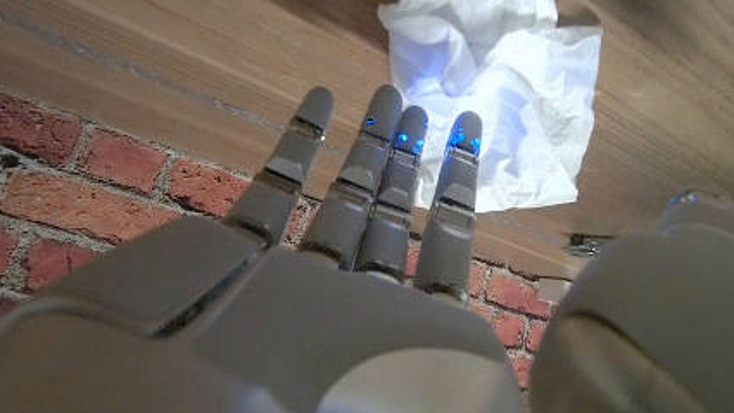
Input: Which is the more distant of the surface at (610,7) and the surface at (71,303)? Return JSON.
Output: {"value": "surface at (610,7)"}
Input: Depth estimate for the tissue located at (498,82), please. Answer in inches. Return JSON.
Output: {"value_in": 5.4}
Input: So how much further back is the surface at (367,135) than the surface at (284,206), then? Answer in inches. Return JSON.
Output: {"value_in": 0.8}
Input: Which would the camera see as farther away: the surface at (470,69) or the surface at (669,163)? Return JSON.
Output: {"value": "surface at (669,163)"}
Input: How far back from the lens is the surface at (467,73)? Answer in inches. Return JSON.
Output: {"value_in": 5.3}
